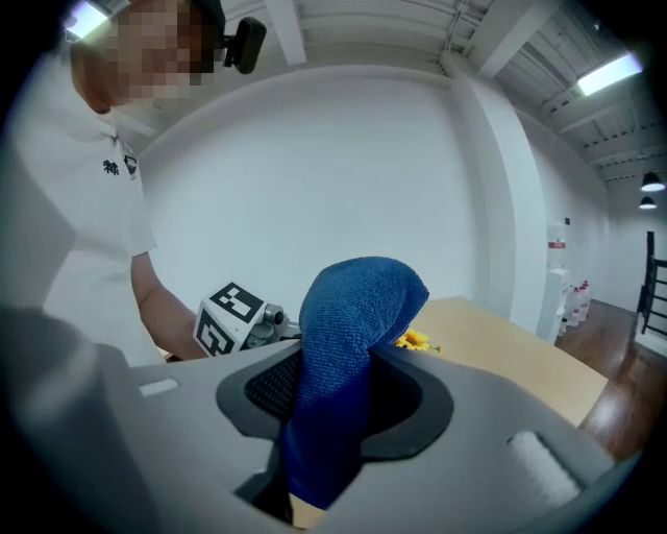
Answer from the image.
> At what distance from the camera does point (454, 352) appear, in cm? Number only.
46.4
> distance camera point (217, 297)
Measure in cm. Number only.
14.4
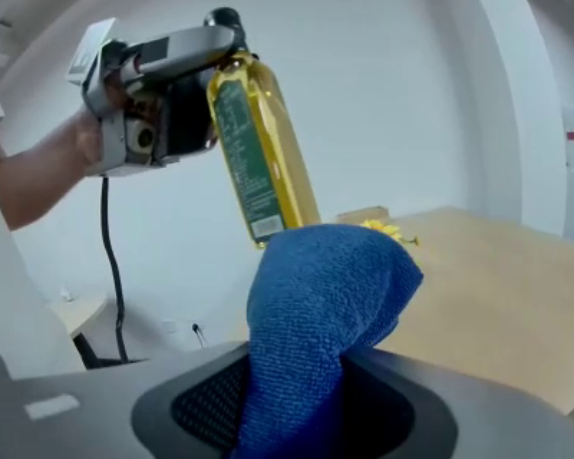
> At what distance from the camera does point (147, 264) appear, in cm? Number only.
105.2
> distance camera point (297, 125)
Measure in cm. Number only.
91.4
